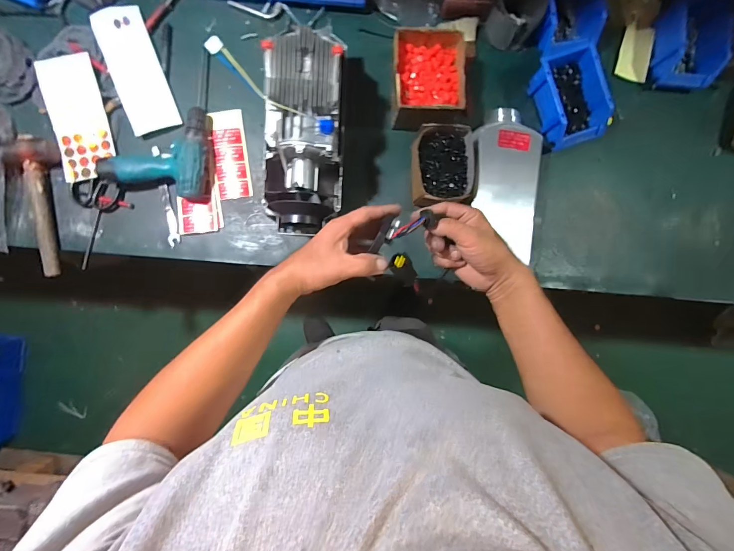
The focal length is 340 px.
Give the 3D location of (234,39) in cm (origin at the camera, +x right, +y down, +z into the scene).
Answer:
(-28.5, -50.8, 73.2)

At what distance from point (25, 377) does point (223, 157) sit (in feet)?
4.71

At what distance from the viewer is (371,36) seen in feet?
2.40

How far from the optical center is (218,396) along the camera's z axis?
373 mm

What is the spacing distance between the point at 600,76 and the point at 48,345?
2013 mm

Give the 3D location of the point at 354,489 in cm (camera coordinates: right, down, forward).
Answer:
(-0.7, 12.1, 19.2)

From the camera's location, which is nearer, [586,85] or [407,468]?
[407,468]

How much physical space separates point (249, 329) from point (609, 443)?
1.326ft

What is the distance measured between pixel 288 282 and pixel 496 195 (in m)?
0.48

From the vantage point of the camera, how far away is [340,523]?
6.87 inches

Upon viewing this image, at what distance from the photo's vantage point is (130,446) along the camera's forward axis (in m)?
0.28

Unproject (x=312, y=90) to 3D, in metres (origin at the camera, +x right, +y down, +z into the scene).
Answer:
(-0.090, -0.306, 0.564)

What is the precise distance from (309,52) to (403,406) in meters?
0.57

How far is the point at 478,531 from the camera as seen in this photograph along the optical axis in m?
0.17

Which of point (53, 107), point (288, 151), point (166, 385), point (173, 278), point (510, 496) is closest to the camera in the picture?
point (510, 496)

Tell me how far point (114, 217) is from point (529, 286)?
805 millimetres

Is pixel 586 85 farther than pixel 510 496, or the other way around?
pixel 586 85

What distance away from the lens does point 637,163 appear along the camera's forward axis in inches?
32.00

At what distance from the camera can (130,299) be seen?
1.40 m

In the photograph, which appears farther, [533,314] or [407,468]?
[533,314]

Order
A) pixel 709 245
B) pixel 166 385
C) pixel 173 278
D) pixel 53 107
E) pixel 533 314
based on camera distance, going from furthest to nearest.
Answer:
pixel 173 278 > pixel 709 245 > pixel 53 107 > pixel 533 314 > pixel 166 385

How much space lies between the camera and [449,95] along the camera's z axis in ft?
2.26

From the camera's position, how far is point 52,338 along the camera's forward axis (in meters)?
1.38
